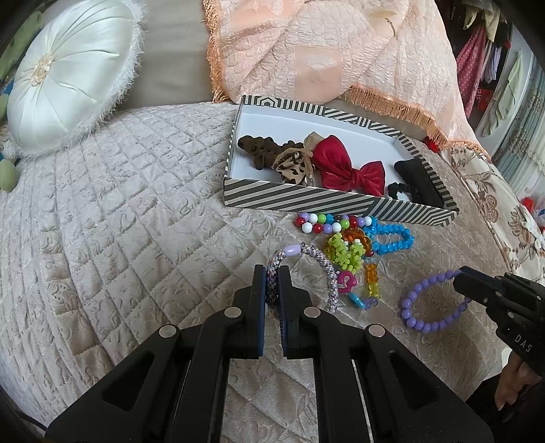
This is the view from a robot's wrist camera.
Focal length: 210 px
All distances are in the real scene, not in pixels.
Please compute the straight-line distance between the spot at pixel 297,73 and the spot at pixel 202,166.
roughly 289 mm
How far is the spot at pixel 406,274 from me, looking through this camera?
roughly 181 mm
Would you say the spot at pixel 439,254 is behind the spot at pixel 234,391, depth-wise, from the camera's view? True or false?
true
